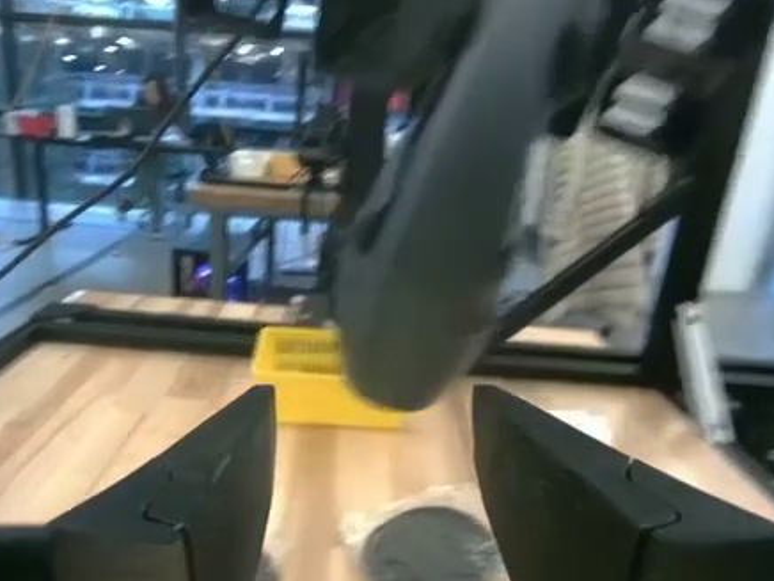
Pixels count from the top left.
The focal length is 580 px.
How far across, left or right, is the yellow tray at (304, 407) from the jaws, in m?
Left by 0.035 m
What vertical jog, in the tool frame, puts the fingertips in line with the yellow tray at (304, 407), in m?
Down by 0.209 m
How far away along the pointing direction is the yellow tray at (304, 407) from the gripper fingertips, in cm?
Approx. 36.9 cm
